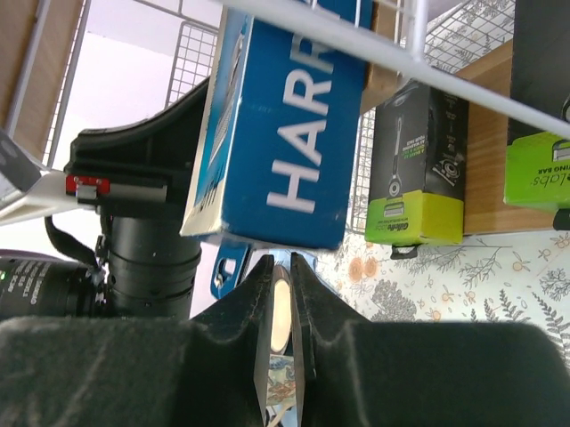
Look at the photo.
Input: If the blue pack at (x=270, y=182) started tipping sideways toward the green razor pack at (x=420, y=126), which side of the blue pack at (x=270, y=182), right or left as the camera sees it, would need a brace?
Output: Right
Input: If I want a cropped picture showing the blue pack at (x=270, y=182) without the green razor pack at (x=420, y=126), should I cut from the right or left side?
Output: Right
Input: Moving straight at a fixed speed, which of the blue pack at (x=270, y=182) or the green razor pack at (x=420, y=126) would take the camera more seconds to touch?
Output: The green razor pack
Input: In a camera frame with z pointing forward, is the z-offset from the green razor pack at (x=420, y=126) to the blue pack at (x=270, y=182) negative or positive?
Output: Negative
